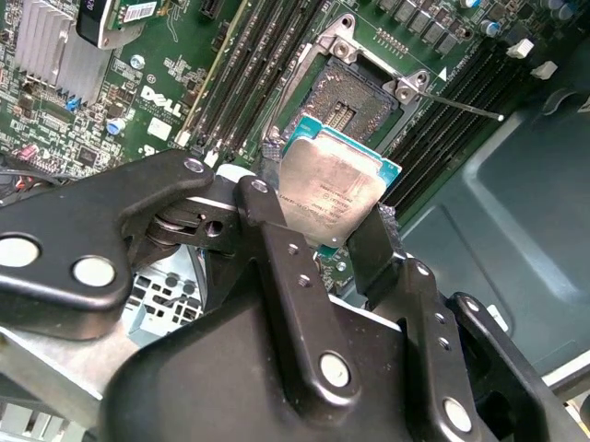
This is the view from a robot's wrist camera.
I need to know which is nearer the camera, point (521, 263) or the open metal-framed socket located at (355, 105).
point (521, 263)
Is point (100, 108) or is point (359, 165) the farther one from the camera?
point (100, 108)
Out of point (195, 222) and point (424, 248), which is closer in?
point (195, 222)
camera to point (477, 133) distance pls
about 23.4 cm
